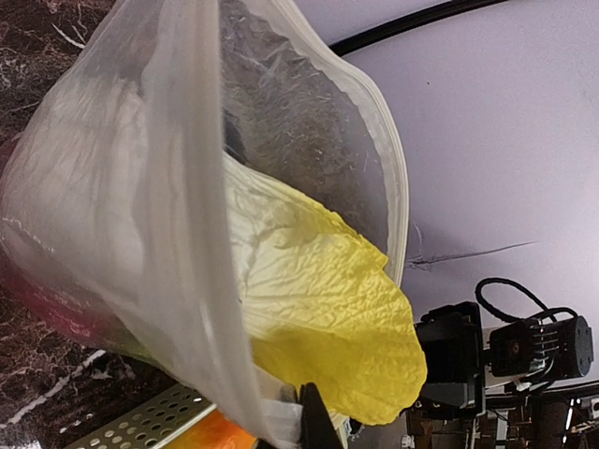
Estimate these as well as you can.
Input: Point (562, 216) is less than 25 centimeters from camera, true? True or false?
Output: False.
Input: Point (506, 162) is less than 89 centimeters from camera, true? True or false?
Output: True.
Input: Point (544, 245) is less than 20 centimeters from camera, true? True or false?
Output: False.
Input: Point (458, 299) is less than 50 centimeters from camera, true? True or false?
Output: False.
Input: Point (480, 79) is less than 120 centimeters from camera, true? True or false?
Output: True.
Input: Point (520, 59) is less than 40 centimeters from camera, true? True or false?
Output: False.
